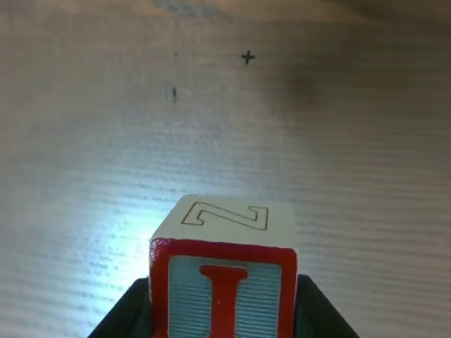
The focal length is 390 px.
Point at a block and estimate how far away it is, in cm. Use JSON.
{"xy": [222, 247], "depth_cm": 7.7}
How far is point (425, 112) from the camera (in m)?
0.171
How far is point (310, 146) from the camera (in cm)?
18.0
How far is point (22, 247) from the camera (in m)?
0.208
